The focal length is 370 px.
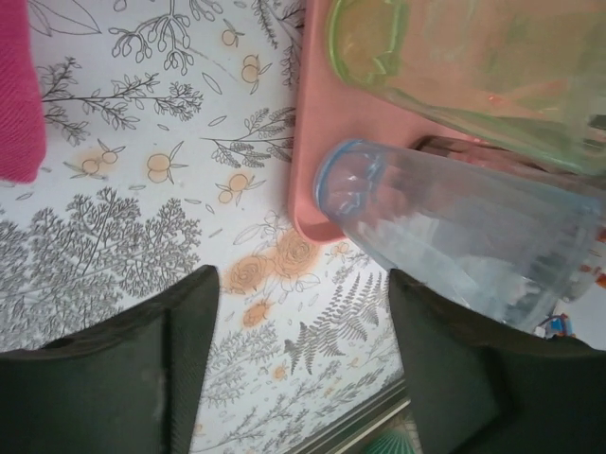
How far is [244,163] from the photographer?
0.214 metres

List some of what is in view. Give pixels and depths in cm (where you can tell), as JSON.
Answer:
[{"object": "tray", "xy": [311, 142], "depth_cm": 22.9}, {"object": "blue glass", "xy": [445, 237]}, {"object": "green glass", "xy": [455, 67]}]

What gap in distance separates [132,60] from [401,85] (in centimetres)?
12.3

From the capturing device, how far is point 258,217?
0.237 metres

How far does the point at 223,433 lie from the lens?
0.314 meters

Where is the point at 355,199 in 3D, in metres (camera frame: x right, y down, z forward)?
(0.033, -0.017, 0.218)

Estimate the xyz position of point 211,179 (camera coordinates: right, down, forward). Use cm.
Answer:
(-4.9, -2.7, 20.6)

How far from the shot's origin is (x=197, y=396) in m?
0.119

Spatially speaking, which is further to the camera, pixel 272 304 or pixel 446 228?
pixel 272 304

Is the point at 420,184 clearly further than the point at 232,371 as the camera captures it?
No

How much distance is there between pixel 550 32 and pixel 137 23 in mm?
158

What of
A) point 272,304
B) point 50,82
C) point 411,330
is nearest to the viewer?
point 411,330

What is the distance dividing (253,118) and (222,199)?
4.9cm

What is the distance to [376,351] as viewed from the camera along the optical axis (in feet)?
1.373

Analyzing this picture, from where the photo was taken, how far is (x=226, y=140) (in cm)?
20.1

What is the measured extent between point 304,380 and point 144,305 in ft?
0.940

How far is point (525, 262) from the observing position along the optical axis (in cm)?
14.6

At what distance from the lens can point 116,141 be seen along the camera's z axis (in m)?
0.169
